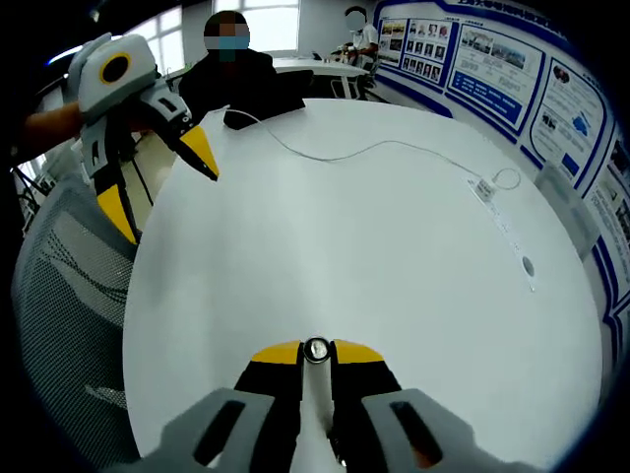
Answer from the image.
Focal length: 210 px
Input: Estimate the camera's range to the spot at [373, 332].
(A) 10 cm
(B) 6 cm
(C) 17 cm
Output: (C)
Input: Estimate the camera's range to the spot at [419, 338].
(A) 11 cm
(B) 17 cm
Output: (B)
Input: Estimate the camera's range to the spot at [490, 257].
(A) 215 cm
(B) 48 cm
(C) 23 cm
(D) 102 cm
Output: (C)
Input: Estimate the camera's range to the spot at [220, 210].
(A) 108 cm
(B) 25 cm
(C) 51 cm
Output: (B)
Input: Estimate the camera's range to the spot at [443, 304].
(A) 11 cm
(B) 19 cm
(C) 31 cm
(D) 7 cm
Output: (B)
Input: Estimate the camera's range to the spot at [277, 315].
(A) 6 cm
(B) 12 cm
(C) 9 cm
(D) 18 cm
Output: (D)
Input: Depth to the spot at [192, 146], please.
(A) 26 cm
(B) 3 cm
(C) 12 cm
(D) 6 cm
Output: (C)
